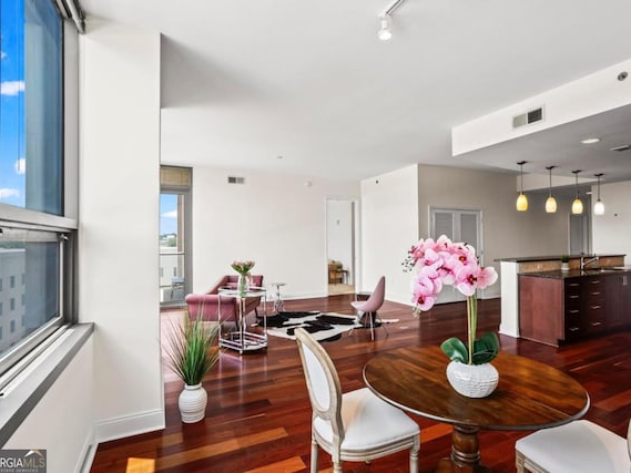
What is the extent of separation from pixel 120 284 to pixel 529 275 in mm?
4791

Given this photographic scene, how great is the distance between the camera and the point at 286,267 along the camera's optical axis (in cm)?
760

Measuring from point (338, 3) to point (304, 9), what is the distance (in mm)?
230

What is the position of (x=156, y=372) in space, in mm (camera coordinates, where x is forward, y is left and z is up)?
(2391, 1095, -946)

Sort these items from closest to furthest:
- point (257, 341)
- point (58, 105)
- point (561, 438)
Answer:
1. point (561, 438)
2. point (58, 105)
3. point (257, 341)

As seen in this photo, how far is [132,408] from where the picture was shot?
234 cm

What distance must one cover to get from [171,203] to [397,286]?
4.97 m

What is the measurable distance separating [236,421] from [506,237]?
715 centimetres

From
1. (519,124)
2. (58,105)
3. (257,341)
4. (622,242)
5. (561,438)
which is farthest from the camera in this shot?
(622,242)

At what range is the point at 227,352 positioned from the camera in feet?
13.5

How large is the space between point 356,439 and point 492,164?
491 cm

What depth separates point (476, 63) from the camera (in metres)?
2.83

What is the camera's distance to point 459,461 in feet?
5.15

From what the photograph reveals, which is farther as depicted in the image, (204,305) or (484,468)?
(204,305)

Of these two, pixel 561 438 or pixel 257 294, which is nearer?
pixel 561 438

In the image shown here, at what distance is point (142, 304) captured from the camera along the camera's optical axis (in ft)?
7.73

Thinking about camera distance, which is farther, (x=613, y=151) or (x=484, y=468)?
(x=613, y=151)

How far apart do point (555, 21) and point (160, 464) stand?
12.6ft

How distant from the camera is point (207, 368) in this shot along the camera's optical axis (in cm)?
262

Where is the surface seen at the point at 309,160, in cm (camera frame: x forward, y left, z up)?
(636, 9, 144)

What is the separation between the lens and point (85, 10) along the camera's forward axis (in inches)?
89.0

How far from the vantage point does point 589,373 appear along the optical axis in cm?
320

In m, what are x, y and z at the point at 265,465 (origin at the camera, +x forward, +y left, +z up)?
(2.00, 0.29, -1.35)
